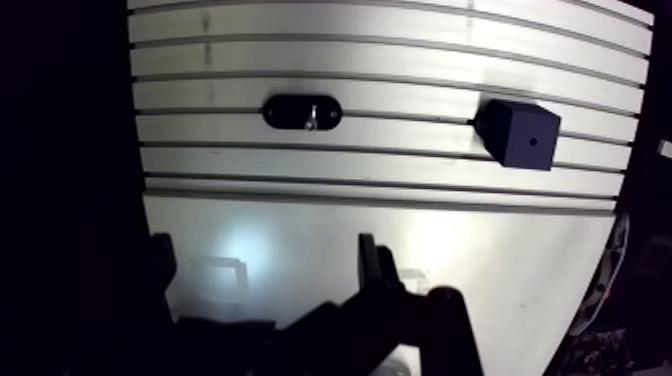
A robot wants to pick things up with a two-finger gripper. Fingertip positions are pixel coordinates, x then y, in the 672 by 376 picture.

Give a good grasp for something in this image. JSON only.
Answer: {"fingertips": [[286, 88], [289, 136]]}

